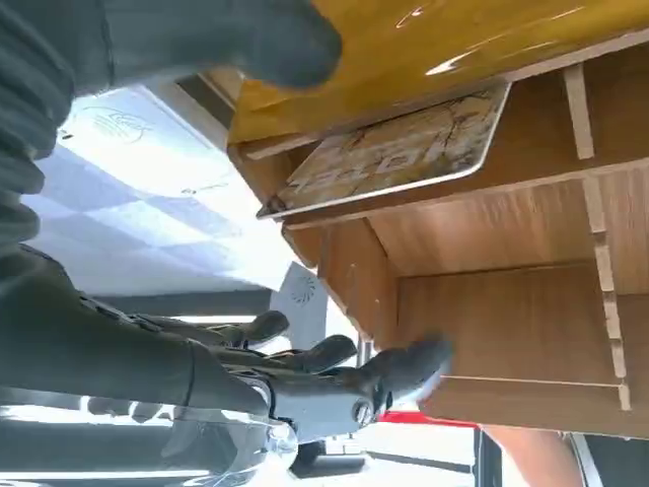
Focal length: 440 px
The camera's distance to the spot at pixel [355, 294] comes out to 194 millimeters.
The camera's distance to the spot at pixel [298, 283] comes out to 1417 millimeters.
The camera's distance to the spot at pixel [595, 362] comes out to 172 millimeters.
